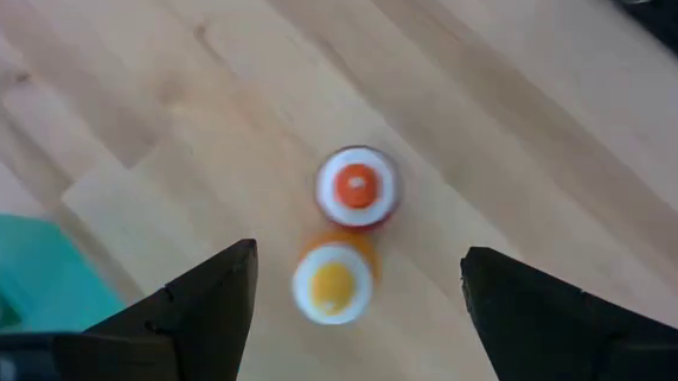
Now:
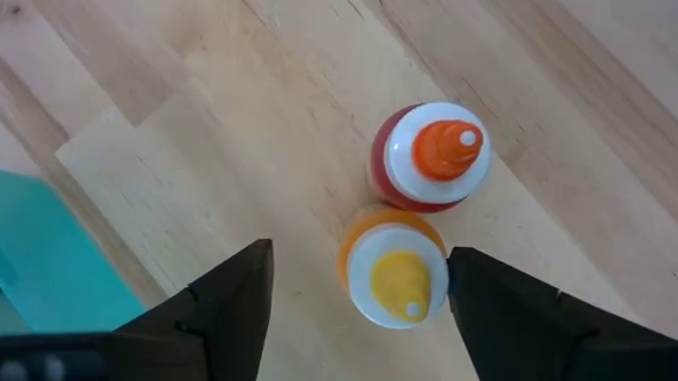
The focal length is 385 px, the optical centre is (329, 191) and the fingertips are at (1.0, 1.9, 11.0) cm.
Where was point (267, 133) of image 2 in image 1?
[241, 168]
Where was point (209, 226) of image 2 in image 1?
[197, 250]
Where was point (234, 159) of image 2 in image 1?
[214, 192]
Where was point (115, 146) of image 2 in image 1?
[112, 188]
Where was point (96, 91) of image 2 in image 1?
[93, 143]
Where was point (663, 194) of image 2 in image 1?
[583, 198]
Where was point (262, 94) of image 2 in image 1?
[235, 135]
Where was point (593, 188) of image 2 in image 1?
[522, 197]
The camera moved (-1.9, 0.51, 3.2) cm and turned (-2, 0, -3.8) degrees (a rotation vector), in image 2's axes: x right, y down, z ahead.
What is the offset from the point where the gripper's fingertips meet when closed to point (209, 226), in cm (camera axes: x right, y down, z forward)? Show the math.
Same point in image 1: (197, 250)
Lens distortion: small, but the point shifts too little to triangulate reliably
Depth by eye ≈ 20.2 cm
Right of the camera = (x − centre x) × depth / focal length = (209 − 329) × 20.2 / 385 = -6.3 cm
Down from the camera = (y − centre y) × depth / focal length = (226 − 191) × 20.2 / 385 = 1.8 cm
From the fingertips = (right, down, depth) − fingertips = (-6.3, 1.8, 20.2) − (1.0, 1.9, 11.0) = (-7.3, -0.1, 9.2) cm
Between the fingers? no
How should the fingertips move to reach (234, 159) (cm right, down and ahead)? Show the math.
Same point in image 1: (214, 192)
Lens distortion: small
Corrected for the turn = (214, 192) rotated by (2, 0, 3.8) degrees = (215, 171)
Parallax in x = 215 − 234 = -19 px
Pixels from centre = 215 − 329 = -114 px
Depth = (focal length × move right − pixels from centre × move ahead) / parallax = (385 × (-1.9) − (-114) × 3.2) / (-19) = (-731.5 − (-364.8)) / (-19) = -366.7 / (-19) = 19.3 cm
Right of the camera = (x − centre x) × depth / focal length = (234 − 329) × 19.3 / 385 = -4.8 cm
Down from the camera = (y − centre y) × depth / focal length = (159 − 191) × 19.3 / 385 = -1.6 cm
From the fingertips = (right, down, depth) − fingertips = (-4.8, -1.6, 19.3) − (1.0, 1.9, 11.0) = (-5.8, -3.5, 8.3) cm
Between the fingers? no
